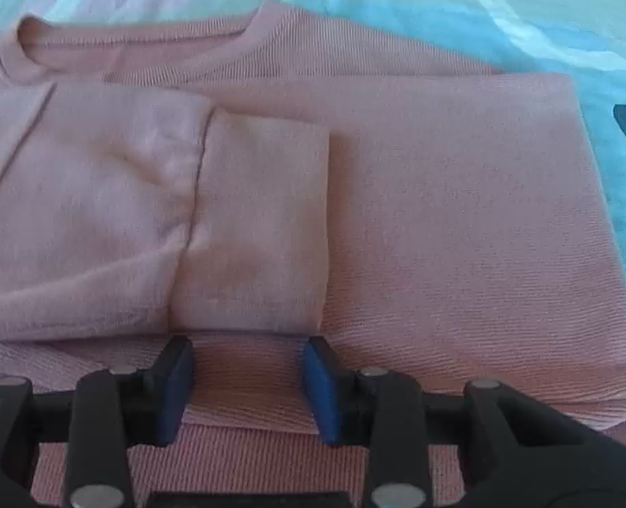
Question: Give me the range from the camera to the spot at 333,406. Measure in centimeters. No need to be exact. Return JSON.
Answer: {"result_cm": 10}

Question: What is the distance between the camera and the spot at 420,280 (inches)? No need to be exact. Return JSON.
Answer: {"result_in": 7}

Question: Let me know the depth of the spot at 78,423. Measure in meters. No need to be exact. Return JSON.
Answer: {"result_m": 0.07}

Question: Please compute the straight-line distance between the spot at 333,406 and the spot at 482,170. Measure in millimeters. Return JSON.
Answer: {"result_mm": 150}

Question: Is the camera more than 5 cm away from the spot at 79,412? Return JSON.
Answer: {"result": true}

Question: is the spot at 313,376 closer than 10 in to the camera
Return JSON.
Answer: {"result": true}

